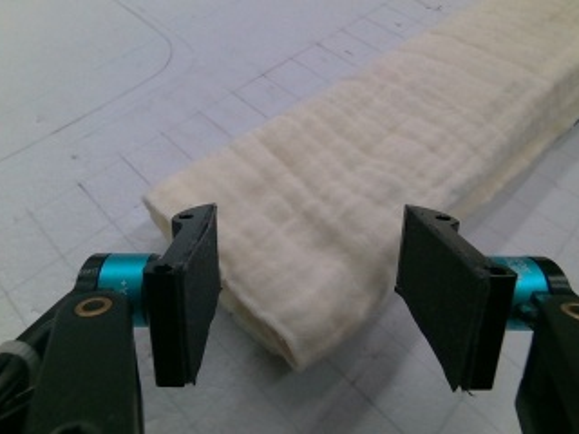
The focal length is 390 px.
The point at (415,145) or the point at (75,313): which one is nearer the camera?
The point at (75,313)
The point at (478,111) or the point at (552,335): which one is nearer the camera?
The point at (552,335)
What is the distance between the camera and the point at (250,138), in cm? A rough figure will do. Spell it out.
Fourteen centimetres
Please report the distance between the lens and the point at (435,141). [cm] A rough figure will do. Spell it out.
Thirteen centimetres
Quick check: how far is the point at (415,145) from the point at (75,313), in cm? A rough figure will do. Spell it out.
Eleven centimetres
